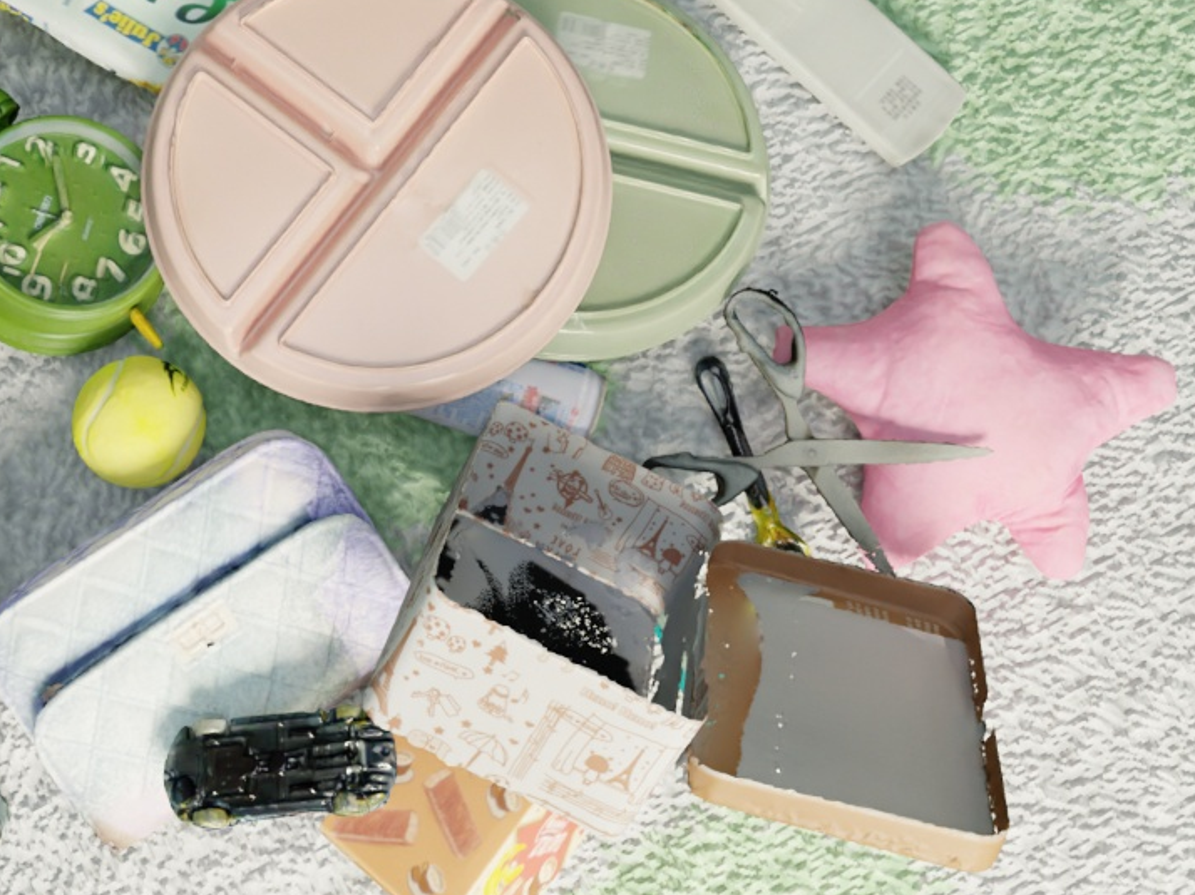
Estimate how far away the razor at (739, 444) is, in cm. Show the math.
Edges: (698, 358), (786, 551)
Real size across the view ≈ 11.1 cm
Size in pixels = √((786 - 698)² + (551 - 358)²) = 212 px
Focal length ≈ 1540 px
Depth = focal length · real size / size in pixels = 1540 · 11.1 / 212 = 80.6 cm
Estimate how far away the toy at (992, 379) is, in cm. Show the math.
Edges: (804, 330), (1089, 516)
Real size across the view ≈ 17.6 cm
Size in pixels = √((1089 - 804)² + (516 - 330)²) = 340 px
Depth = focal length · real size / size in pixels = 1540 · 17.6 / 340 = 79.7 cm
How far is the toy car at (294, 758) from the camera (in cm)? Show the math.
Edges: (165, 778), (396, 755)
Real size across the view ≈ 10.5 cm
Size in pixels = √((396 - 165)² + (778 - 755)²) = 232 px
Depth = focal length · real size / size in pixels = 1540 · 10.5 / 232 = 69.7 cm
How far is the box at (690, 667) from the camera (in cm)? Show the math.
Edges: (417, 565), (1008, 818)
Real size across the view ≈ 29.0 cm
Size in pixels = √((1008 - 417)² + (818 - 565)²) = 643 px
Depth = focal length · real size / size in pixels = 1540 · 29.0 / 643 = 69.5 cm
